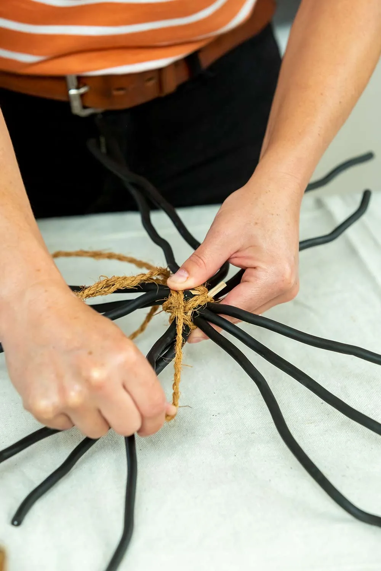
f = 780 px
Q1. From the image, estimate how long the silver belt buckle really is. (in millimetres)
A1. 53 millimetres

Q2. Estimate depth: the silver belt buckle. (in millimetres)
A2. 911 millimetres

